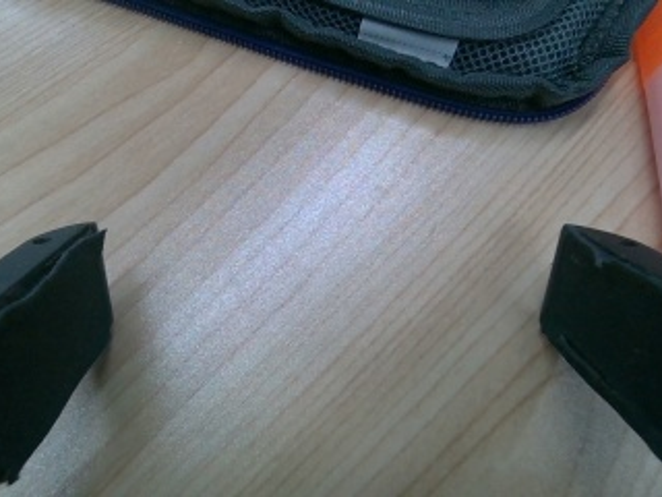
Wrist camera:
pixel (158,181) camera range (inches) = 4.3
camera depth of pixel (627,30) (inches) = 4.7
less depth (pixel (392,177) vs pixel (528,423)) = pixel (528,423)
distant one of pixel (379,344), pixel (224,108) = pixel (224,108)
